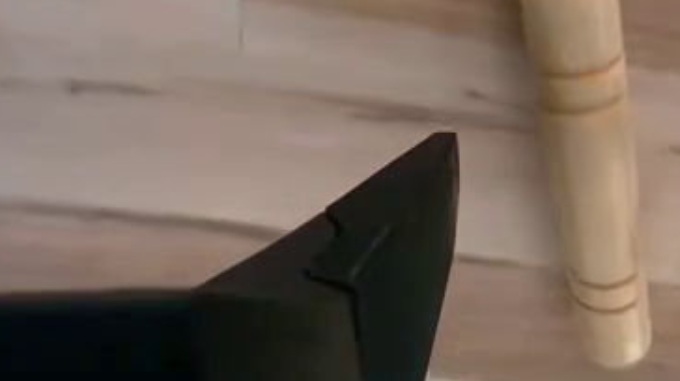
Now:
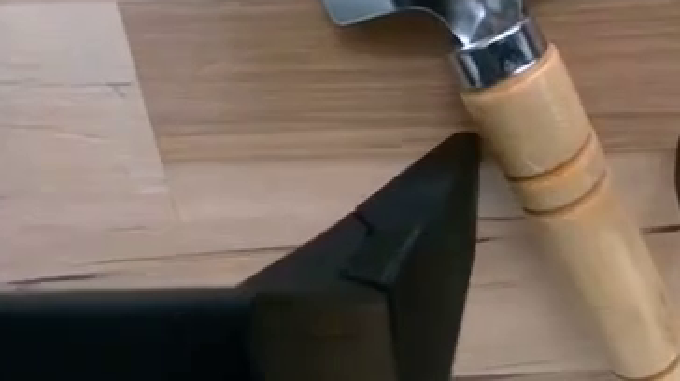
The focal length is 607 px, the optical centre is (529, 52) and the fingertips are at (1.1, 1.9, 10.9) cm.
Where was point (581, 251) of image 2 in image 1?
[582, 156]
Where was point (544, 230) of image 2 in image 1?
[554, 129]
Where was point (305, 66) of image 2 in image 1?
out of view
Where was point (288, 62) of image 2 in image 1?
out of view
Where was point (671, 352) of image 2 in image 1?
[631, 267]
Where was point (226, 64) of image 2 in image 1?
out of view
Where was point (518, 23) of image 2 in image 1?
out of view
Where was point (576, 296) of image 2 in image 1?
[564, 197]
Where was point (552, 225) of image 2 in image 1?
[563, 125]
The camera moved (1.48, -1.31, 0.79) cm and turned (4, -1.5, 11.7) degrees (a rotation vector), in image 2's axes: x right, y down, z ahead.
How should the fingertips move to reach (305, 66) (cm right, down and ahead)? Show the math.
In image 1: out of view, so can't triangulate
Estimated depth ≈ 10.6 cm
Right of the camera = (x − centre x) × depth / focal length = (305 − 529) × 10.6 / 607 = -3.9 cm
Down from the camera = (y − centre y) × depth / focal length = (66 − 52) × 10.6 / 607 = 0.2 cm
From the fingertips = (right, down, depth) − fingertips = (-3.9, 0.2, 10.6) − (1.1, 1.9, 10.9) = (-5.0, -1.7, -0.3) cm
Between the fingers? maybe
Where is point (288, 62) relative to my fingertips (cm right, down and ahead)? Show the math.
In image 1: out of view, so can't triangulate
Estimated depth ≈ 10.6 cm
Right of the camera = (x − centre x) × depth / focal length = (288 − 529) × 10.6 / 607 = -4.2 cm
Down from the camera = (y − centre y) × depth / focal length = (62 − 52) × 10.6 / 607 = 0.2 cm
From the fingertips = (right, down, depth) − fingertips = (-4.2, 0.2, 10.6) − (1.1, 1.9, 10.9) = (-5.3, -1.7, -0.3) cm
Between the fingers? no
